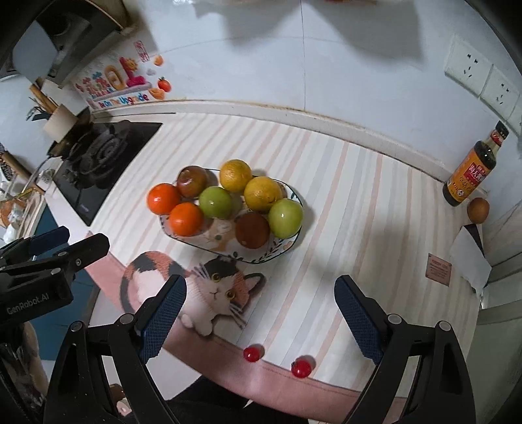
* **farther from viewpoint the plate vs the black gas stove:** black gas stove
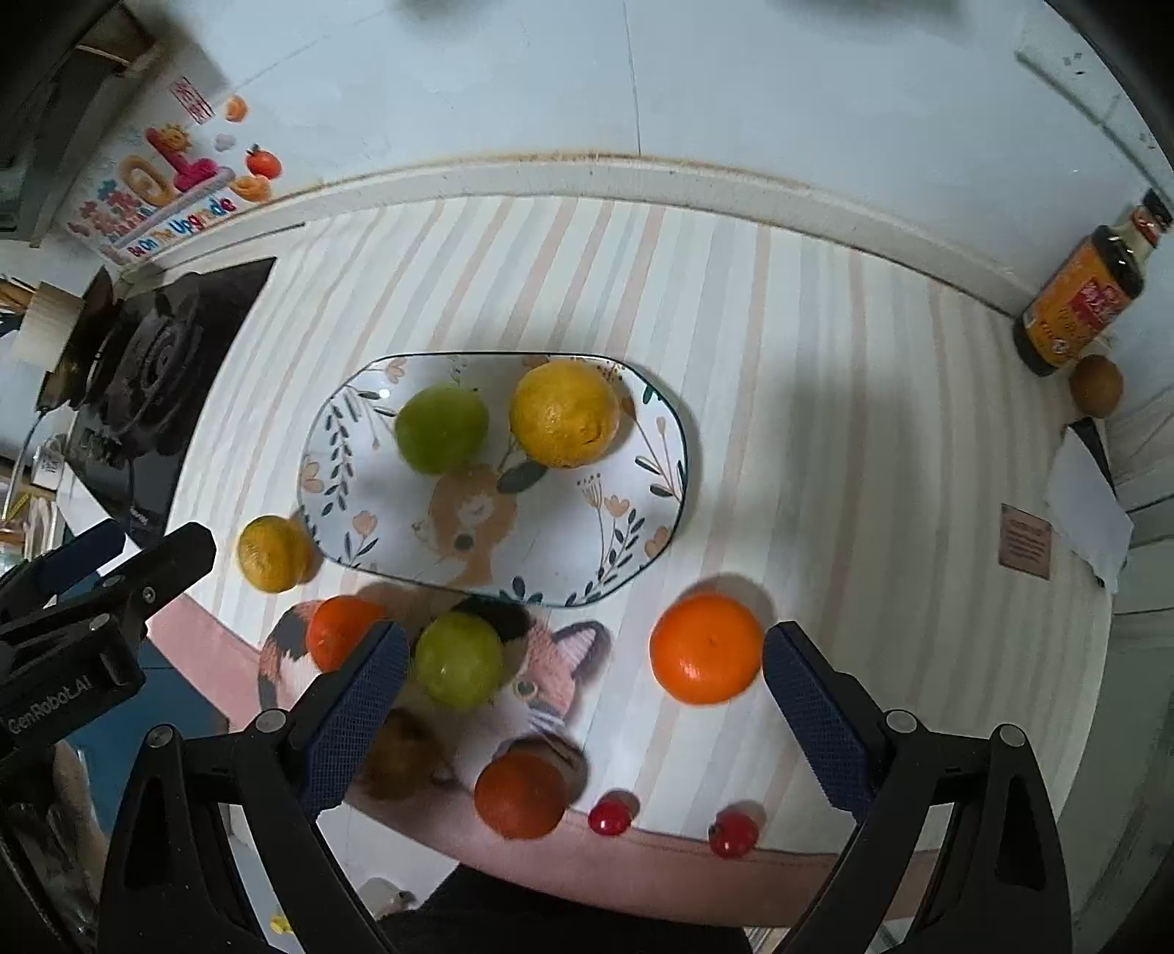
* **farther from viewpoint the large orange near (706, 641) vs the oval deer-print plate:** oval deer-print plate
